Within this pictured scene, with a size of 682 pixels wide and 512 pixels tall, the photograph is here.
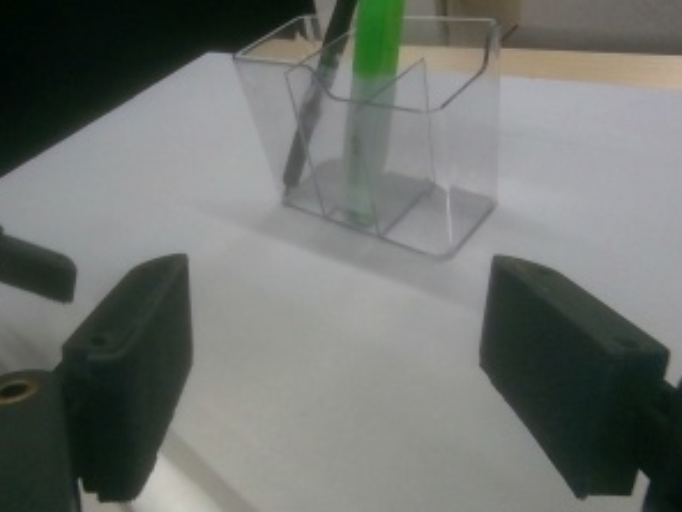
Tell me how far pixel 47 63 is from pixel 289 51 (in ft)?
3.079

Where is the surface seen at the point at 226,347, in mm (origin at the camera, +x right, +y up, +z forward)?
(-59, -47, 252)

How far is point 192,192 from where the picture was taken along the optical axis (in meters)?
0.369

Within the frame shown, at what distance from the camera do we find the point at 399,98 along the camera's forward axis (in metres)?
0.262

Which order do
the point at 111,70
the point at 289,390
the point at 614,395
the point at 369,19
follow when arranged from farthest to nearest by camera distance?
1. the point at 111,70
2. the point at 369,19
3. the point at 289,390
4. the point at 614,395

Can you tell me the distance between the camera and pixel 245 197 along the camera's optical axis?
1.156 feet

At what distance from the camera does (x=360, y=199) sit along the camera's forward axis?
0.278m

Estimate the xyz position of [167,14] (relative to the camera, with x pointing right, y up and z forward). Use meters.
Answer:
(-0.424, 0.587, 1.176)

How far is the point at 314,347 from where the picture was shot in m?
0.243

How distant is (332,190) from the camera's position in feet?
0.950

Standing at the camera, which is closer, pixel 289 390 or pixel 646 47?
pixel 289 390

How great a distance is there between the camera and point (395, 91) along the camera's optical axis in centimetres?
25.7

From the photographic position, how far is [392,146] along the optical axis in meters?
0.236

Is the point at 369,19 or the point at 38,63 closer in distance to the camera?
the point at 369,19

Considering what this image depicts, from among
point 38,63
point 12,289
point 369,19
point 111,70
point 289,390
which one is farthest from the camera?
point 111,70

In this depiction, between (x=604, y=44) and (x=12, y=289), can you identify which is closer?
(x=12, y=289)

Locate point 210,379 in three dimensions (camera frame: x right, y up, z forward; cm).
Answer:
(-6.4, -6.0, 23.9)

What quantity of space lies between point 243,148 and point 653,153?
279mm

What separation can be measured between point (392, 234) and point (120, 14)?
1.099 meters

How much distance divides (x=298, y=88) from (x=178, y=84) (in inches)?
13.93

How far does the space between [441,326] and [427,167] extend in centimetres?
7.4

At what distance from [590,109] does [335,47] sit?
187 millimetres

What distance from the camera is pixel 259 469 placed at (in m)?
0.201
